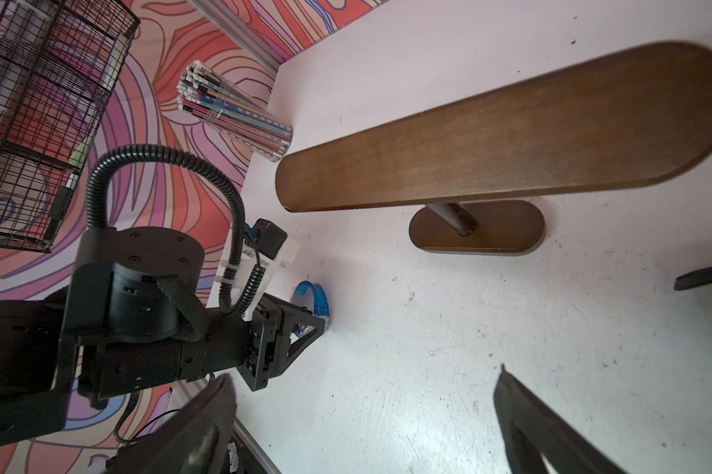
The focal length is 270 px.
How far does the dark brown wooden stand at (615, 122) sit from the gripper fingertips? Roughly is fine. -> 13 centimetres
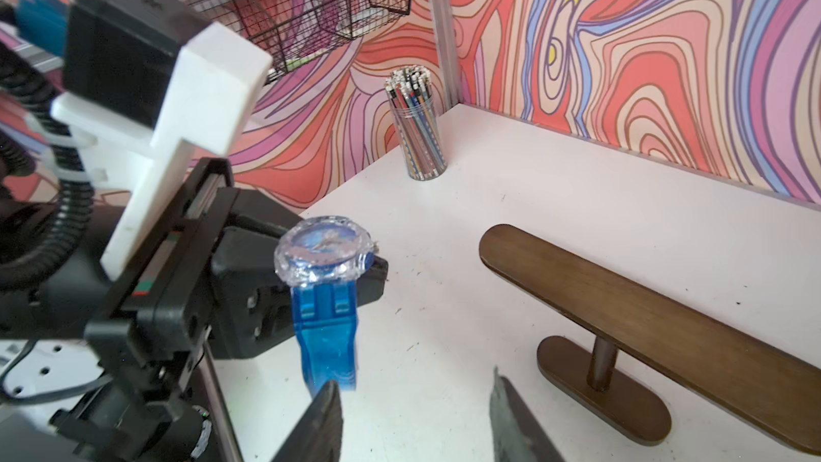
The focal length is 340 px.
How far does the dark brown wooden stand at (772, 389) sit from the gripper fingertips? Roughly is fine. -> 24 centimetres
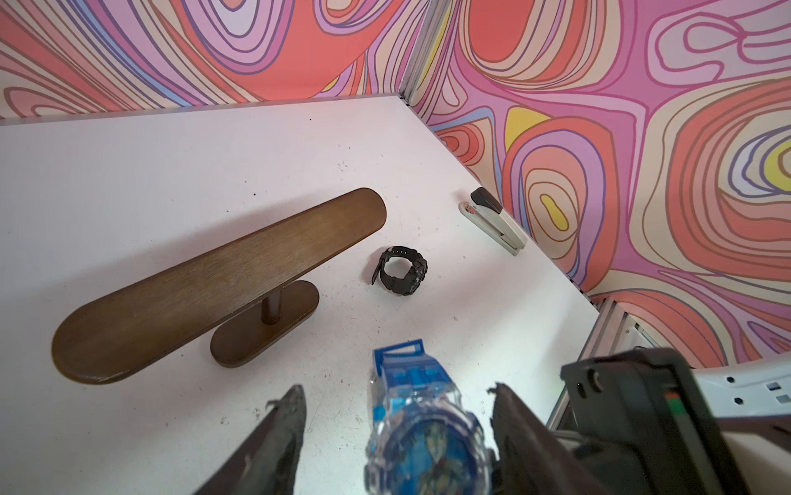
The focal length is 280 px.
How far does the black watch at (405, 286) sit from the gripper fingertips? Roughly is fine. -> 31 centimetres
